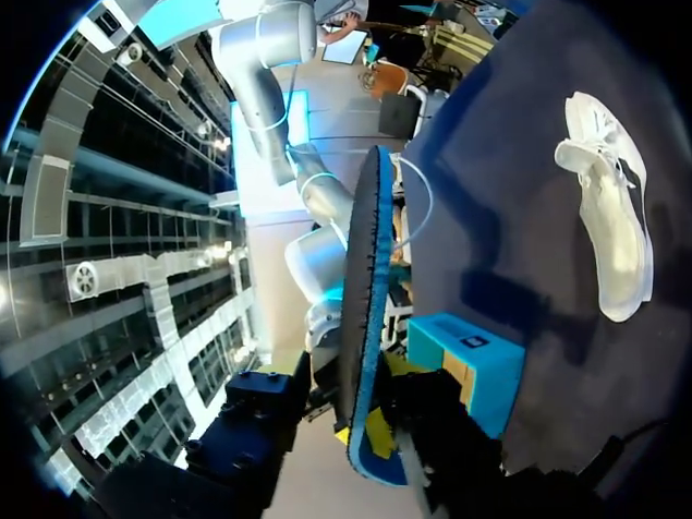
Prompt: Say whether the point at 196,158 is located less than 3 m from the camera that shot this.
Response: no

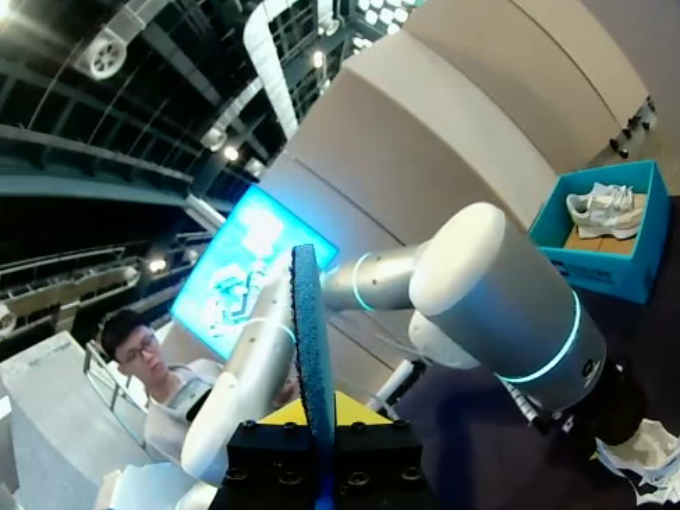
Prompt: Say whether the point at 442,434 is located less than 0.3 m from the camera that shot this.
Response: no

